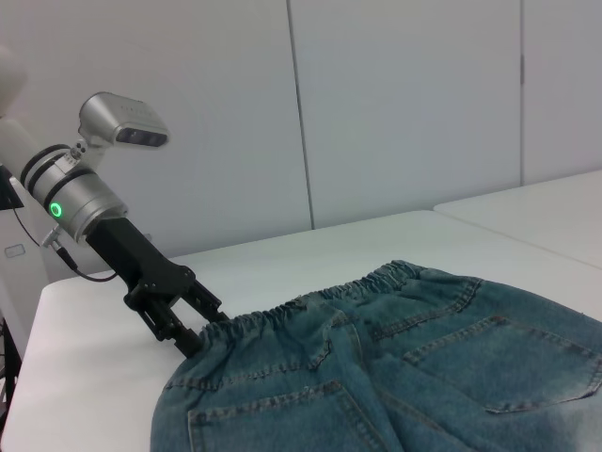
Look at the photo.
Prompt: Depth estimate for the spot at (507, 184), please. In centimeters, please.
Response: 100.4 cm from the camera.

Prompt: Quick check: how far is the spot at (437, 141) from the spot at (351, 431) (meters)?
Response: 0.646 m or so.

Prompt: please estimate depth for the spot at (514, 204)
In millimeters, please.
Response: Estimated at 912 mm.

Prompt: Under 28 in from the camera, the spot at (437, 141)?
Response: no

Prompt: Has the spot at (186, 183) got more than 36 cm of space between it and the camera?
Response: yes

